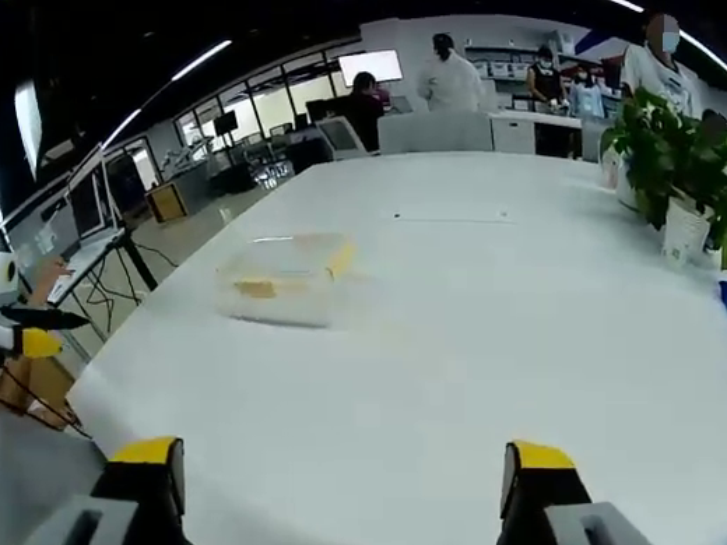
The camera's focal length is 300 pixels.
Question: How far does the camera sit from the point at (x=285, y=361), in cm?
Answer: around 31.4 cm

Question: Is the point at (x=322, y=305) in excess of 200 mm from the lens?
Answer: yes

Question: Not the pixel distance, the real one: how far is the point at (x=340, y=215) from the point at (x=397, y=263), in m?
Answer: around 0.250 m

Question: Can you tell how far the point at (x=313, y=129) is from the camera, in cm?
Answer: around 436.6 cm

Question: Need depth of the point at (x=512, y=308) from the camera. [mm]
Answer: around 315 mm

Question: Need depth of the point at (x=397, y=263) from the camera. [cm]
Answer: around 43.7 cm

